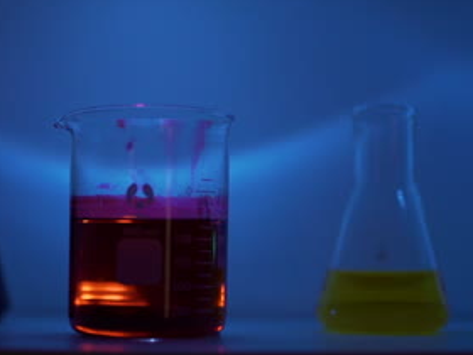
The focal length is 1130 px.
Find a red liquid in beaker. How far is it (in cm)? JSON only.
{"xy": [146, 269], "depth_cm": 58.4}
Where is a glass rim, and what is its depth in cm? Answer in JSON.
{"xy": [151, 112], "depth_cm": 69.8}
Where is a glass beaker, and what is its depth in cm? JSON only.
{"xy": [147, 220], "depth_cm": 59.0}
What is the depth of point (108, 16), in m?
0.74
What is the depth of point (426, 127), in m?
0.74
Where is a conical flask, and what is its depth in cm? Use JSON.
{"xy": [384, 237], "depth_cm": 62.8}
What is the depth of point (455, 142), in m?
0.74
